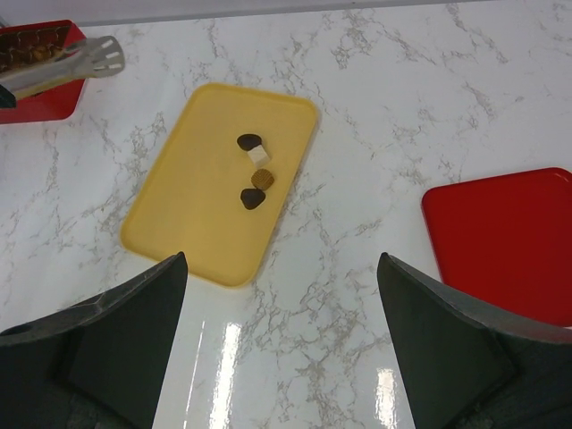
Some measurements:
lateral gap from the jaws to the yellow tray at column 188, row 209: left 5 inches
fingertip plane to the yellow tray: 10 inches
